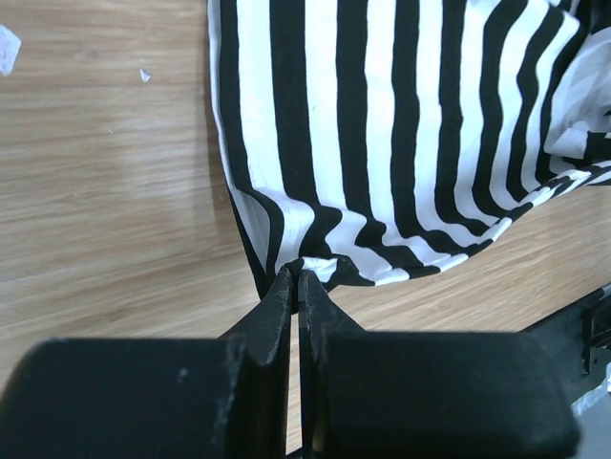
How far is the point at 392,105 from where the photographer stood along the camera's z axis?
21.4 cm

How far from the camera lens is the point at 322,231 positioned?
7.78 inches

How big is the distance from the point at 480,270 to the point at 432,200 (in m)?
0.082

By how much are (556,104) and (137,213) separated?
0.311 m

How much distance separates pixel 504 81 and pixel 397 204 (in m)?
0.124

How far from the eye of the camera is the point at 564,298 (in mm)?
349

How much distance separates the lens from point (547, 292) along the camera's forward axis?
33.2cm

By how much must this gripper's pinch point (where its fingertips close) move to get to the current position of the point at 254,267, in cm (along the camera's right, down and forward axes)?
(-2.1, -0.2, 2.4)

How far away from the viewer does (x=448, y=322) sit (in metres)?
0.272

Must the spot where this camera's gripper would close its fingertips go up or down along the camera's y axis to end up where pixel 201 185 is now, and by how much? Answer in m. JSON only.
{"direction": "up", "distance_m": 0.040}

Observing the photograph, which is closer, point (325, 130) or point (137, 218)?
point (137, 218)

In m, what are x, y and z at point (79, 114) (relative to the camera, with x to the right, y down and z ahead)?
(-0.089, -0.046, 0.146)

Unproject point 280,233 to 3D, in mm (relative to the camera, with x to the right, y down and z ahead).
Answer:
(-12, 1, 174)

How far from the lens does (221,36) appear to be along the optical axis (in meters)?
0.167

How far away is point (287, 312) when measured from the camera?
0.102 m

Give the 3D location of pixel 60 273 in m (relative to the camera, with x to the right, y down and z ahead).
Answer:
(-0.100, 0.017, 0.151)

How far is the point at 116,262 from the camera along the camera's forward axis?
0.526ft

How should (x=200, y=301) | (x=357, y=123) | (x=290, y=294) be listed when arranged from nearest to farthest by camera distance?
(x=290, y=294) → (x=200, y=301) → (x=357, y=123)

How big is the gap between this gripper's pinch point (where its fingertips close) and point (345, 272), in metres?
0.030

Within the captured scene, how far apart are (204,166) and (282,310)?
0.320 feet

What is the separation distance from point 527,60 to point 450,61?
0.259ft

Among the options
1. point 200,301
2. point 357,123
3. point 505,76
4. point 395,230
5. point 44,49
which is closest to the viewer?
point 44,49

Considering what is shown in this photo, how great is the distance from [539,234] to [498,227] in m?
0.113

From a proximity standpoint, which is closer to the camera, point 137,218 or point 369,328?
point 137,218

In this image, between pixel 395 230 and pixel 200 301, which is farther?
pixel 395 230

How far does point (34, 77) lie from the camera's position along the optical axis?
0.138 m

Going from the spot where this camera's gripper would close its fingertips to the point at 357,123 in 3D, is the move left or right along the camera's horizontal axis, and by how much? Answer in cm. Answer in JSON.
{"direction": "right", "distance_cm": 3.1}
